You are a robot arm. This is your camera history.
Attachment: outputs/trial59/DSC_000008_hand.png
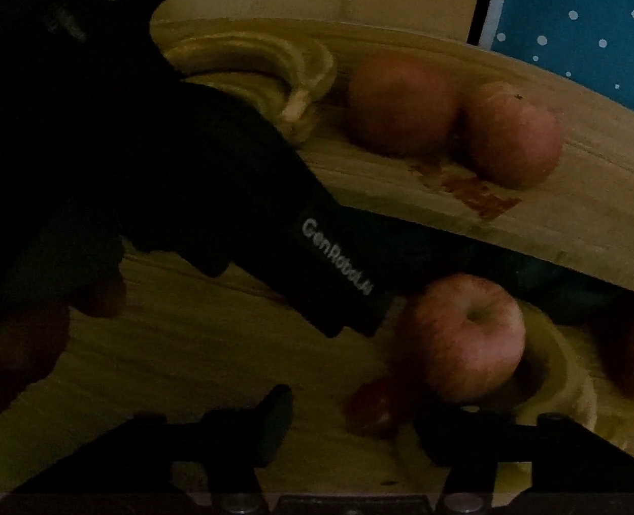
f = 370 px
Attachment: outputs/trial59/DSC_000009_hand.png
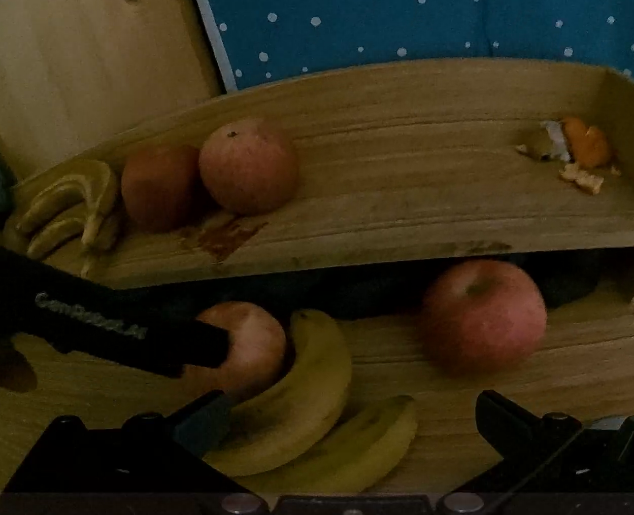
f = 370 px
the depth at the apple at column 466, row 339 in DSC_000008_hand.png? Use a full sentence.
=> The depth of the apple at column 466, row 339 in DSC_000008_hand.png is 15.0 cm.
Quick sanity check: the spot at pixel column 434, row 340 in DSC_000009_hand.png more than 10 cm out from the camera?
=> yes
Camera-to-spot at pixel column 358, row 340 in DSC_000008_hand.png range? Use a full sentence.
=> The depth at the spot at pixel column 358, row 340 in DSC_000008_hand.png is 20.7 cm.
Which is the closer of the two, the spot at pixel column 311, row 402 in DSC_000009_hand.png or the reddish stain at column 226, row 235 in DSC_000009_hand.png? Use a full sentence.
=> Looking at the spot at pixel column 311, row 402 in DSC_000009_hand.png and the reddish stain at column 226, row 235 in DSC_000009_hand.png, the camera sits closer to the spot at pixel column 311, row 402 in DSC_000009_hand.png.
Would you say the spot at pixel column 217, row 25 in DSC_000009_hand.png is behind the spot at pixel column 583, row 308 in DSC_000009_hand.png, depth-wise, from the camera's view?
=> yes
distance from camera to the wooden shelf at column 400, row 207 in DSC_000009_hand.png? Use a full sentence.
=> The wooden shelf at column 400, row 207 in DSC_000009_hand.png has a depth from the camera of 22.2 cm.
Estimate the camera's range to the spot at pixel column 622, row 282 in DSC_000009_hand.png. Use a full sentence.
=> Relative to the camera, the spot at pixel column 622, row 282 in DSC_000009_hand.png sits at a depth of 20.6 cm.
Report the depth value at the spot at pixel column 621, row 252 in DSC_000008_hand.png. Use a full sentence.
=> The depth at the spot at pixel column 621, row 252 in DSC_000008_hand.png is 17.8 cm.
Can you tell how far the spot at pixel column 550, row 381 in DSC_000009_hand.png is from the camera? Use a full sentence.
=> Relative to the camera, the spot at pixel column 550, row 381 in DSC_000009_hand.png sits at a depth of 17.9 cm.
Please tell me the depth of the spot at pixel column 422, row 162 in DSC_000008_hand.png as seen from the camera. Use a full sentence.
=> The depth at the spot at pixel column 422, row 162 in DSC_000008_hand.png is 21.9 cm.
